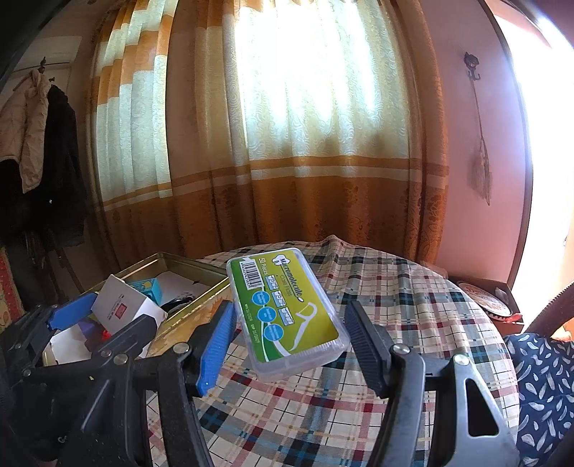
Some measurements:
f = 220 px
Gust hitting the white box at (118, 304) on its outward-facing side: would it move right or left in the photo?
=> Right.
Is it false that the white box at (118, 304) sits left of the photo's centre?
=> No.
